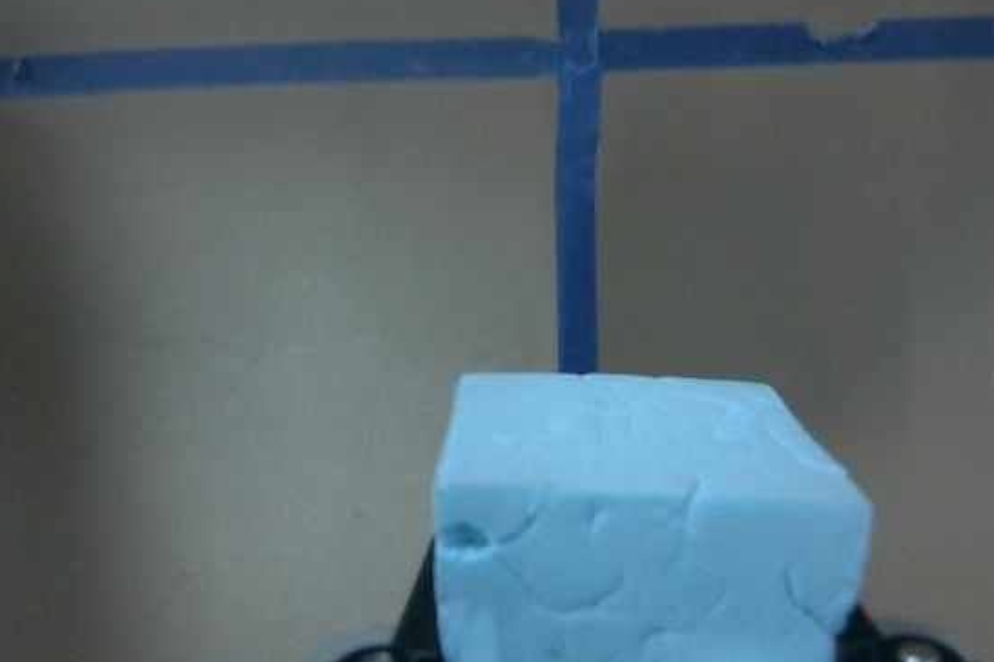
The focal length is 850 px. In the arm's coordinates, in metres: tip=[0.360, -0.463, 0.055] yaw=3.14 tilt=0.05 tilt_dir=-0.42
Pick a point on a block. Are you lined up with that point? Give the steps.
Block: pixel (653, 542)
Where the gripper would land: (616, 575)
Offset right in the image ~ 0.005 m
Offset up in the image ~ 0.024 m
Image right, in the arm's axes = (cos(yaw), sin(yaw)) = (cos(3.14), sin(3.14)) = (-1.000, 0.002)
Image up, in the arm's axes = (-sin(yaw), cos(yaw)) = (-0.002, -1.000)
Move = offset right * image right + offset up * image up = 0.005 * (-1.000, 0.002) + 0.024 * (-0.002, -1.000) = (-0.005, -0.024) m
Goal = tip + move = (0.360, -0.463) + (-0.005, -0.024) = (0.355, -0.487) m
Distance to move = sqrt((-0.005)**2 + (-0.024)**2) = 0.025 m
Lined up (within 0.02 m)? 0.025 >= 0.02, so no
